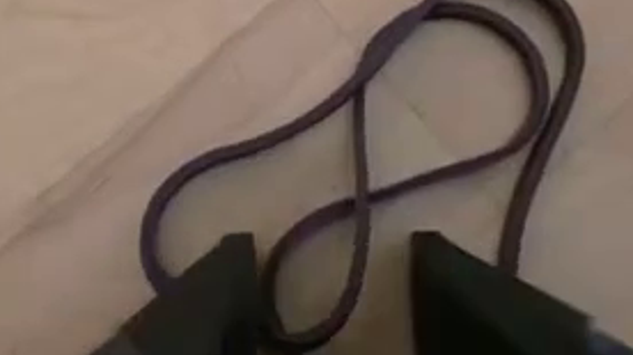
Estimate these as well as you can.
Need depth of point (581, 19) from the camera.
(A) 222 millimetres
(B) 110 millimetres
B
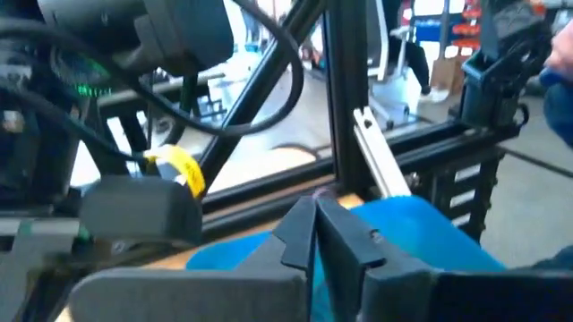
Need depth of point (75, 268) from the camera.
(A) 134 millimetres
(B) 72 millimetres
A
